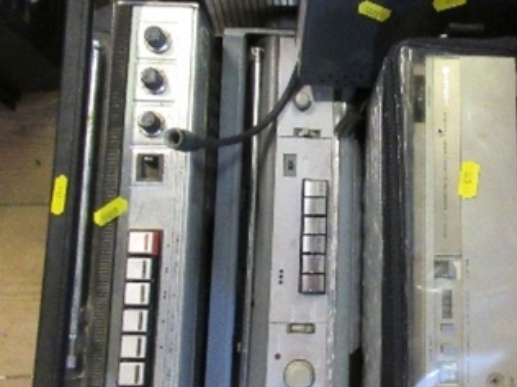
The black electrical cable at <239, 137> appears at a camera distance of 68.6 cm.
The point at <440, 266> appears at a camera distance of 59.0 cm.
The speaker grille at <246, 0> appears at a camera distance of 75.4 cm.
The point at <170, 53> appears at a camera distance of 67.3 cm.
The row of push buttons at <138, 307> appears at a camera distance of 64.5 cm.
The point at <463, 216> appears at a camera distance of 59.3 cm.
